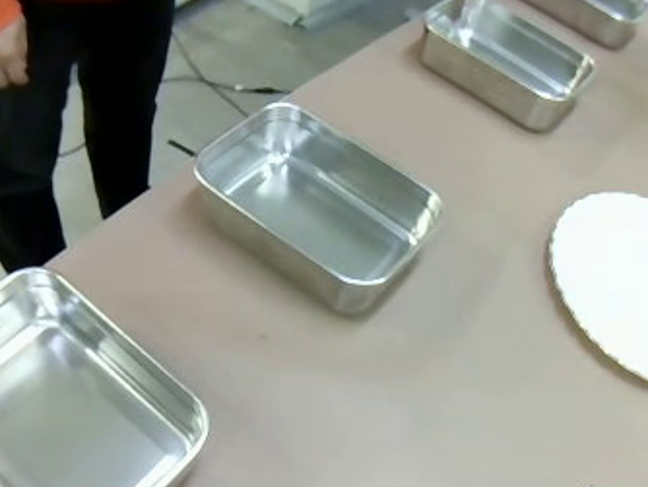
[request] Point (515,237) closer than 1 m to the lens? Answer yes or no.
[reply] yes
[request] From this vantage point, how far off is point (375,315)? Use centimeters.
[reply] Point (375,315) sits about 55.2 cm away.
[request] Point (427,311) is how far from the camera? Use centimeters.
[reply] 56.3 cm, roughly.
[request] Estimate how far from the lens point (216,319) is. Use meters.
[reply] 0.527 m, roughly.
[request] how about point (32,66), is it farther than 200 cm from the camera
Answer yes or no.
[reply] no
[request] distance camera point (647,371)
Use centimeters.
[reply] Roughly 54.1 cm from the viewpoint.
